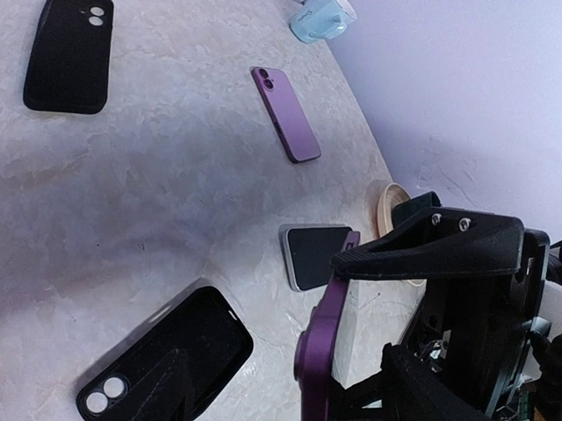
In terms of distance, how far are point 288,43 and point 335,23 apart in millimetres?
93

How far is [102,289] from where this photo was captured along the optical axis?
19.2cm

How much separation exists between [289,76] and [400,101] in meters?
0.328

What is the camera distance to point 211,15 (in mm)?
370

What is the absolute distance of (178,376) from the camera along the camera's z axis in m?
0.086

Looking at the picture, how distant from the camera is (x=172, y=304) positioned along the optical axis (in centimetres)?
22.8

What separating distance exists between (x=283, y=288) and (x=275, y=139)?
0.183 meters

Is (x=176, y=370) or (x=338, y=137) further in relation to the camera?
(x=338, y=137)

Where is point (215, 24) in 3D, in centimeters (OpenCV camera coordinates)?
(-9.2, -25.8, 37.0)

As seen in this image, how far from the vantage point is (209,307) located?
0.809 ft

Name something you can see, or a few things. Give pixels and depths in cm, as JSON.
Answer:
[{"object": "purple-rimmed slab", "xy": [315, 369], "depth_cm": 8.1}]

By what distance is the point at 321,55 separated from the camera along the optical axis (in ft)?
1.916

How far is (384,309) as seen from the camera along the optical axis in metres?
0.457

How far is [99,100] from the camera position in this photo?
22.1cm

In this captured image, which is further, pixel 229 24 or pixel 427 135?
pixel 427 135

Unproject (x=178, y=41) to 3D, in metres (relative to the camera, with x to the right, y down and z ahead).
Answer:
(-0.121, -0.199, 0.313)

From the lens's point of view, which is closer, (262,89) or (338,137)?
(262,89)

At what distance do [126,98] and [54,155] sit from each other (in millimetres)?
90
